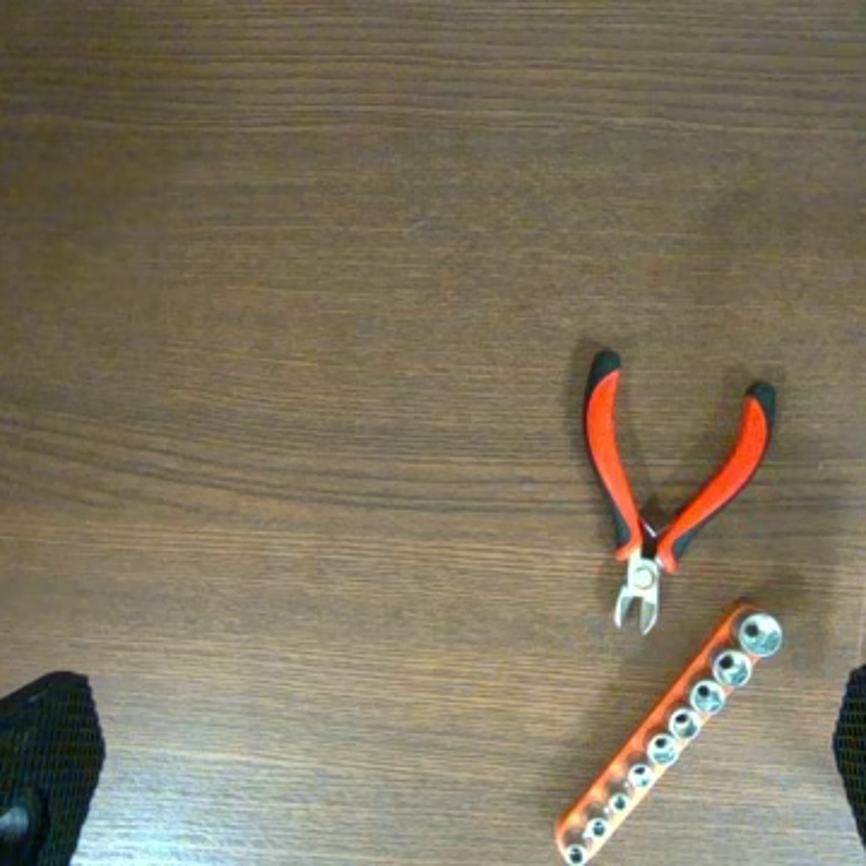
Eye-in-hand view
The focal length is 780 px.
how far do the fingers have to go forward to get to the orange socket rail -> That'd be 0.163 metres.
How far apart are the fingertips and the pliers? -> 0.224 metres, roughly.
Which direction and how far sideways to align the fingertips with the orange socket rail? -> For the orange socket rail: 0.105 metres to the right.
